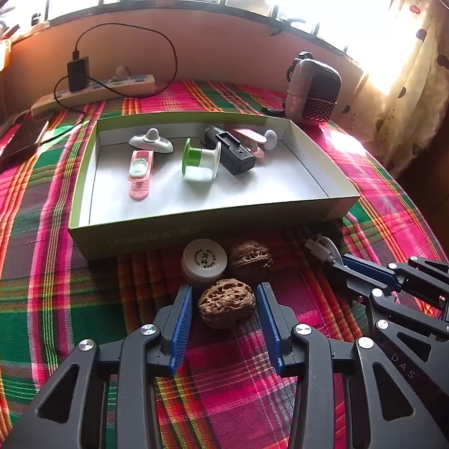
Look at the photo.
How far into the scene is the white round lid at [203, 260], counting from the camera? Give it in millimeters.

I'd estimate 122 millimeters.

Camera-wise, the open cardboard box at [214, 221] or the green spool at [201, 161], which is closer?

It looks like the open cardboard box is nearer.

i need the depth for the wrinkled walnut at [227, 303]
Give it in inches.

4.1 inches or so.

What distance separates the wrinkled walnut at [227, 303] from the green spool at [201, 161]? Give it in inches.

approx 4.8 inches

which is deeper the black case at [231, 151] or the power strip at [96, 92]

The power strip is further.

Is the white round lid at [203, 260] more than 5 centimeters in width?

No.

